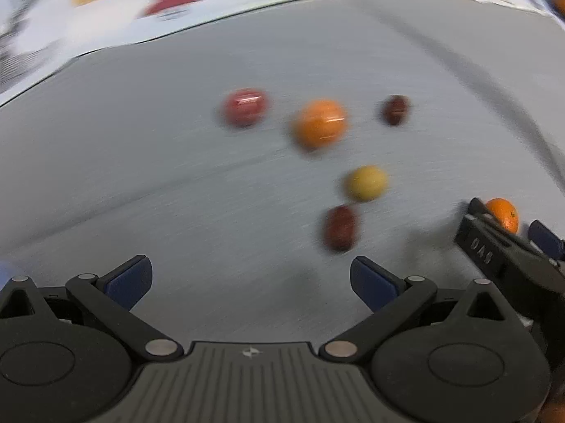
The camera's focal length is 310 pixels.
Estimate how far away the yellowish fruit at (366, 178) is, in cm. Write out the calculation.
True size ≈ 2.5 cm
Edges: (366, 165), (366, 201)
Apparent size = 201 - 165 = 36 px
Distance from the camera = focal length * true size / apparent size = 310 * 2.5 / 36 = 21.5 cm
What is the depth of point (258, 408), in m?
0.04
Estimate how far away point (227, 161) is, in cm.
22.7
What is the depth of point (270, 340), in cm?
16.7
